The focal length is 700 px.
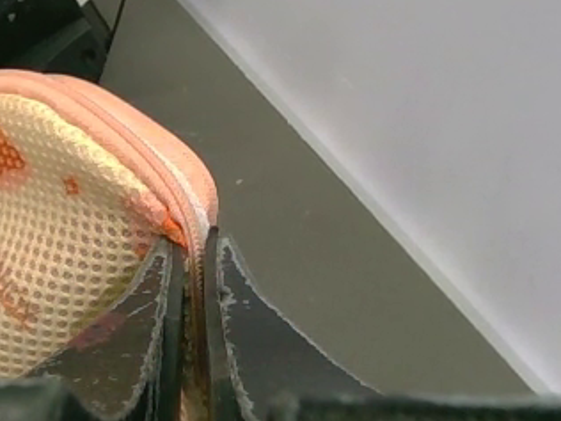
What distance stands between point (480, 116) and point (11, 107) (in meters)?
0.591

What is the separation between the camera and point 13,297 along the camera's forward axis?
0.164 m

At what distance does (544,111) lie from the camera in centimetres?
64.2

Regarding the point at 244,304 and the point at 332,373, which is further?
the point at 244,304

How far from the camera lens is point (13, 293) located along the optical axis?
16.4 centimetres

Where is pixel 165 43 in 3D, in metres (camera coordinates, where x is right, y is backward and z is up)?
(-0.137, -0.810, 0.199)

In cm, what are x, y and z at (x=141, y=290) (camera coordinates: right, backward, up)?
(-2.4, -11.7, -1.3)

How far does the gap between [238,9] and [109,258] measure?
75.1 centimetres

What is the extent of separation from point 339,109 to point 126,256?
665 millimetres

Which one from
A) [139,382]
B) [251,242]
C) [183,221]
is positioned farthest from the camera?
[251,242]

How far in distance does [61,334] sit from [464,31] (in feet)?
1.929

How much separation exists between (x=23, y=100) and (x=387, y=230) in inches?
25.01

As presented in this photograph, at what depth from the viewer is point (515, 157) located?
26.55 inches

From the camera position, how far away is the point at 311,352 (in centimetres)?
9.6

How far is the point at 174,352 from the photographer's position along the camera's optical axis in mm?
92

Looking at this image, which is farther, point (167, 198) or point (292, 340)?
point (167, 198)

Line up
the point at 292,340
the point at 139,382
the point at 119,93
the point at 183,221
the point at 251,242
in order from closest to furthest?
the point at 139,382 < the point at 292,340 < the point at 183,221 < the point at 251,242 < the point at 119,93

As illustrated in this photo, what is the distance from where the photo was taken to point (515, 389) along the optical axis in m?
0.692

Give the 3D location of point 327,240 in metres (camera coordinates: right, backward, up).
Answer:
(0.046, -0.714, -0.029)

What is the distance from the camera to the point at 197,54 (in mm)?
820

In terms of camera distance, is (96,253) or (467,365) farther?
(467,365)

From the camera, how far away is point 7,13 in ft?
0.853

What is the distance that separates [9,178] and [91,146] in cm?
3.1
